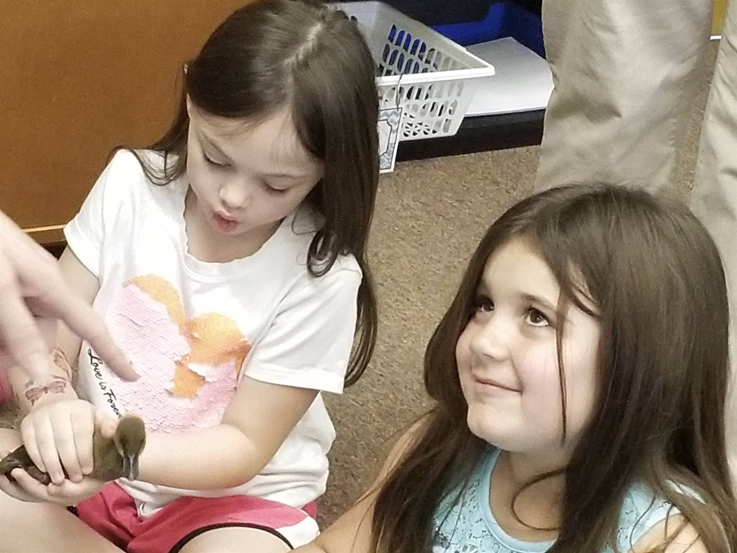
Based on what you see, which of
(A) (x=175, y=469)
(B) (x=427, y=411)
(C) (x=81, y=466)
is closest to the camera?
(C) (x=81, y=466)

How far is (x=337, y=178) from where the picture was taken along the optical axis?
3.05ft

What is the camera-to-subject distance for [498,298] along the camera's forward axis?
824mm

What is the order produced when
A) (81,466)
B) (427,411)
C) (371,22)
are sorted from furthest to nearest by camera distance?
(371,22), (427,411), (81,466)

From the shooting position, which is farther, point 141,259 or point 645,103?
point 645,103

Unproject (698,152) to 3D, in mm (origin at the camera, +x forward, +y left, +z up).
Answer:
(1132, -355, 133)

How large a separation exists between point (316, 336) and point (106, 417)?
25 centimetres

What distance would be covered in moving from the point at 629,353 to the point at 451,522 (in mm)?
242

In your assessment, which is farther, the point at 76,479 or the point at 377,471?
the point at 377,471

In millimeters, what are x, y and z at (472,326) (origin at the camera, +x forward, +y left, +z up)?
(851, -84, -40)

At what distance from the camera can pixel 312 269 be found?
975 mm

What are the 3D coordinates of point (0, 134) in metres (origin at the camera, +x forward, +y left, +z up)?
(1.36, 0.47, 0.18)

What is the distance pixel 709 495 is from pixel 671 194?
0.88ft

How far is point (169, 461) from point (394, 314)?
66 centimetres

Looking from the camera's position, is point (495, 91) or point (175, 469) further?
point (495, 91)

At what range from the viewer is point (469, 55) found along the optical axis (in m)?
1.91

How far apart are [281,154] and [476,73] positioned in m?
1.02

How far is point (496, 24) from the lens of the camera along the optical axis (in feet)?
7.56

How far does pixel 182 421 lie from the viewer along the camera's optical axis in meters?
1.00

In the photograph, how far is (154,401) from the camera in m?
1.00

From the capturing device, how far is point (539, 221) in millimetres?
820

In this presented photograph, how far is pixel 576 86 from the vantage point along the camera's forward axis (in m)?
1.23

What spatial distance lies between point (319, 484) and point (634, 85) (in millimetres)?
554
